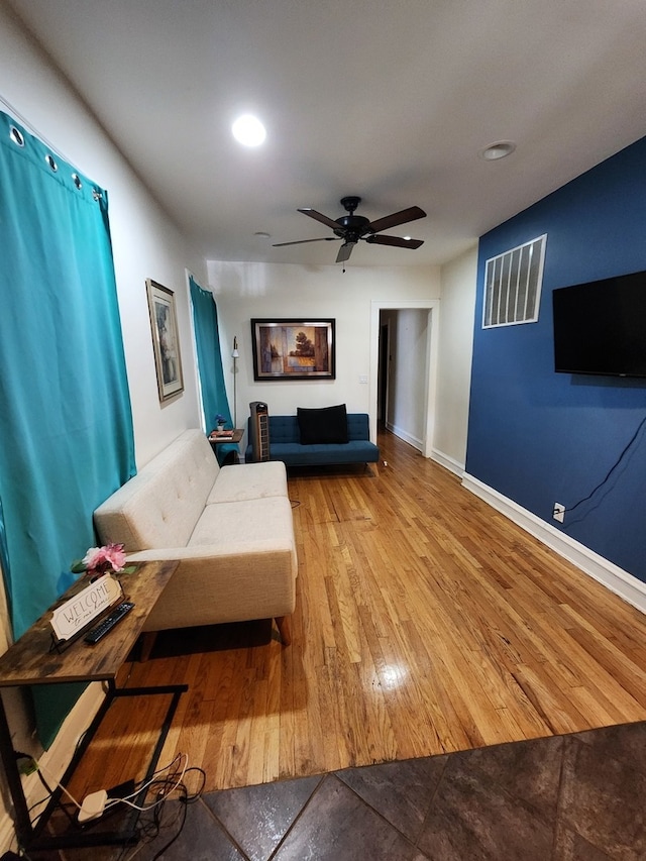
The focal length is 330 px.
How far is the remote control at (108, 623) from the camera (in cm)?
105.9
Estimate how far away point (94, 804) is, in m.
1.06
